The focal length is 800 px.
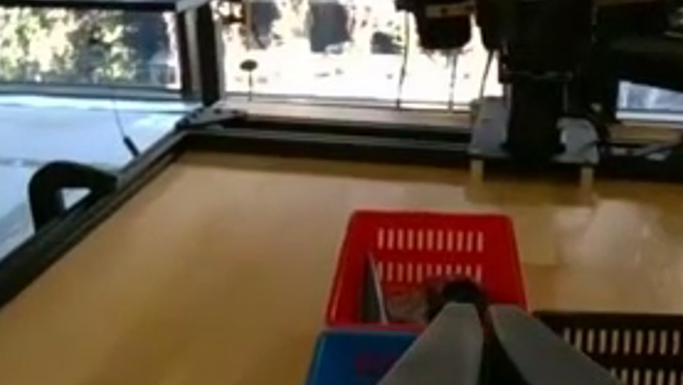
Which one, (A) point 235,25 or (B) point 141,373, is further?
(A) point 235,25

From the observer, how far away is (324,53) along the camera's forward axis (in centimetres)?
332.9

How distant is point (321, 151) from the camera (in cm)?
83.6

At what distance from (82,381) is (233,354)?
0.091 metres

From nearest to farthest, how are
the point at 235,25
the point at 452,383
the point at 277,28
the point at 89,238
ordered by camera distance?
1. the point at 452,383
2. the point at 89,238
3. the point at 235,25
4. the point at 277,28

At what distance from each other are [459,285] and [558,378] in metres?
0.444

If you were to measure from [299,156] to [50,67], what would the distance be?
3.223 meters

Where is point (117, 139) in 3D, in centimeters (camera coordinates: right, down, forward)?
(-93.2, -22.1, 342.1)

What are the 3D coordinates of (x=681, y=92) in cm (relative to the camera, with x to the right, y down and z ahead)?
(43.4, -12.7, 98.8)

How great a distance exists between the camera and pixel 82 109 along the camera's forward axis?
3779mm

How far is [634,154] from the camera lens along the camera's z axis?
765 millimetres

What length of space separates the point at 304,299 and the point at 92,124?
3.223 m

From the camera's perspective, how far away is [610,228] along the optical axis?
669 millimetres

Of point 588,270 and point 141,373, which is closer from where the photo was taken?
point 141,373

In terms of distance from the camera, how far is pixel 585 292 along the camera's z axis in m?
0.570

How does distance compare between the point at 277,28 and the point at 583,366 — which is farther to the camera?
the point at 277,28

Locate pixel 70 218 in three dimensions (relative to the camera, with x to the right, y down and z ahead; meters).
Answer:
(-0.222, 0.022, 0.675)

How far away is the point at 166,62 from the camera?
3.621 m

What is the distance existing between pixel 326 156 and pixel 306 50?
256.8 cm

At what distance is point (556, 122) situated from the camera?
2.501 ft

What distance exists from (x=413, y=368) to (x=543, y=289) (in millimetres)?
515

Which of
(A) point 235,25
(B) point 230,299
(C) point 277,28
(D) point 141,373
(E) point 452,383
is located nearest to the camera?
(E) point 452,383

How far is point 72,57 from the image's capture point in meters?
3.710
